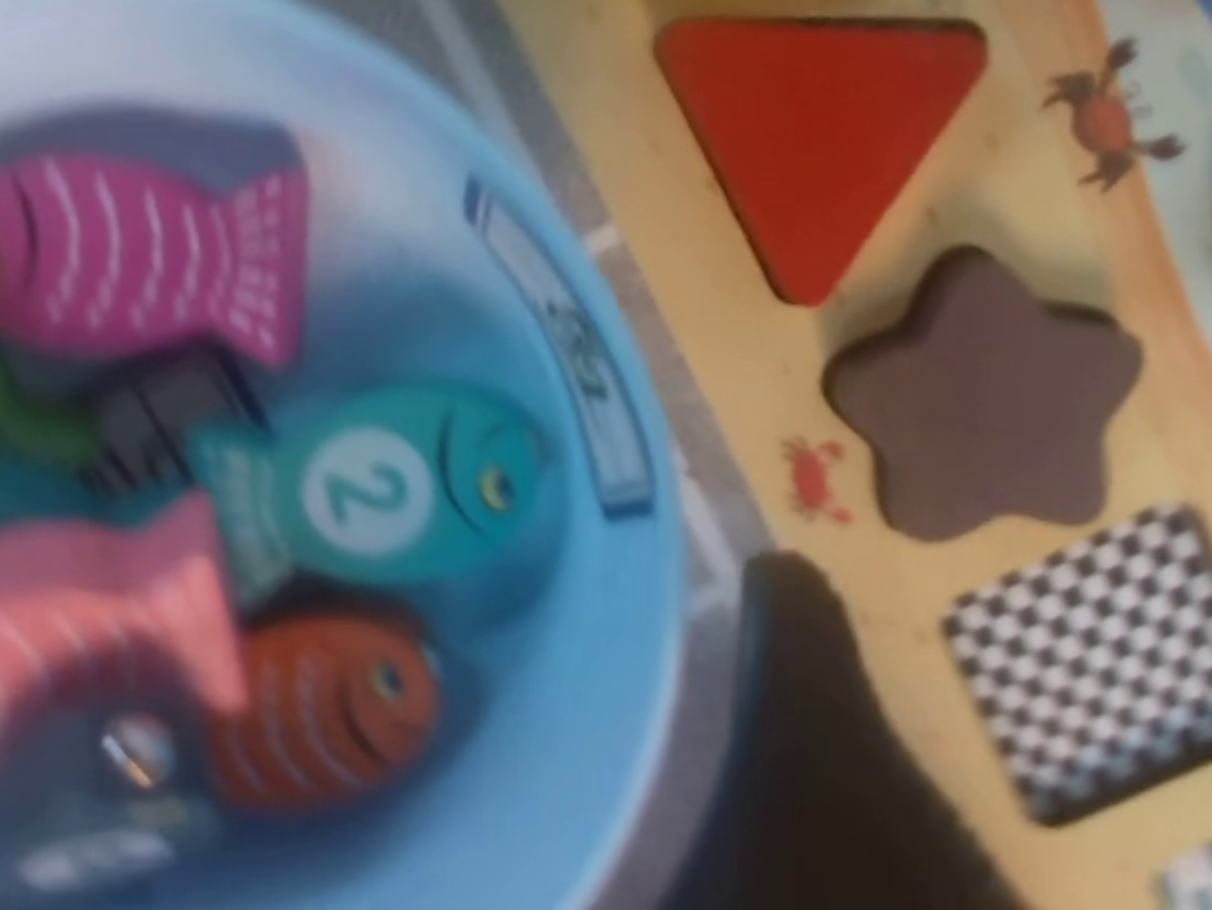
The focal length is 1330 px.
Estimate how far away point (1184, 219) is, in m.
0.155
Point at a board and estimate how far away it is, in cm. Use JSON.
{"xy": [1166, 292], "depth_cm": 15.7}
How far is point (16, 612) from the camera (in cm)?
13.4
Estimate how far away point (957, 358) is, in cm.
15.4
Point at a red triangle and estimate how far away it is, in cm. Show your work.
Location: (813, 124)
Edges: (820, 18), (820, 303)
Size in pixels = 303 − 18 = 285 px
Physical size ≈ 3.2 cm
Depth = focal length × physical size / size in pixels = 1330 × 3.2 / 285 = 14.9 cm
